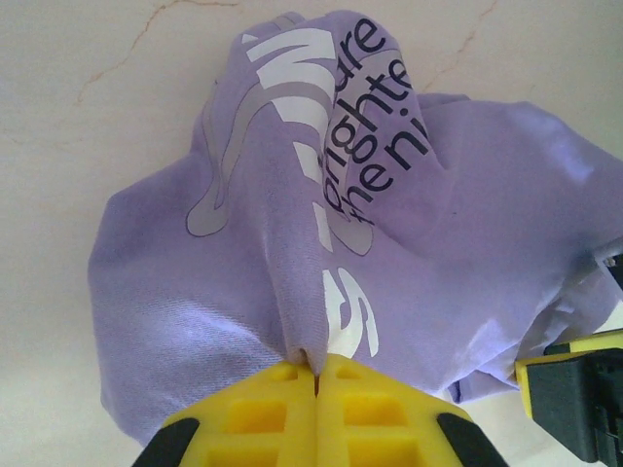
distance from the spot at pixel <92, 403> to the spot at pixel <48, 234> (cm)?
~9.2cm.
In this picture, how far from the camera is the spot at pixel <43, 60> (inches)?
~7.1in.
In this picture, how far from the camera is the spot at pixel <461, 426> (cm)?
~6.0cm.
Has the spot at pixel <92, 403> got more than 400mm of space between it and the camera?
No.
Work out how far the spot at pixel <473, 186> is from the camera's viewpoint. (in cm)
~23.3cm.
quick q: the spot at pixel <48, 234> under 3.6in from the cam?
No.
